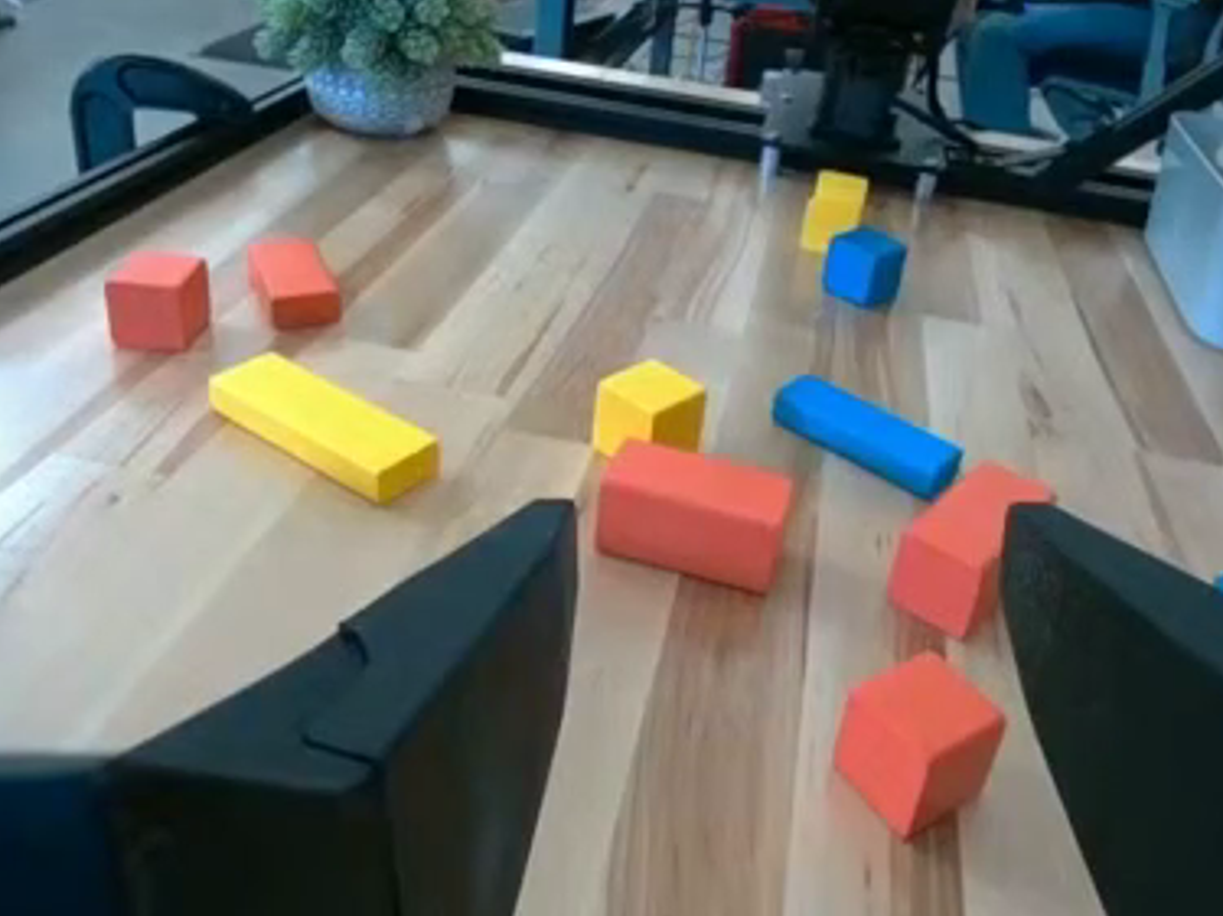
Q1. in terms of distance from the camera, is the blue block @ (816,412) farther or closer than the red-orange block @ (918,738)?
A1. farther

Q2. left or right: which way must the blue block @ (816,412) shift to be centred horizontally in the frame?
A2. left

Q3. Judging by the image, which way, down or up, should the blue block @ (816,412) go to reach the red-orange block @ (918,738)?
A3. down

Q4. Quick one: the red-orange block @ (918,738) wider than 0.9 inches?
A4. yes

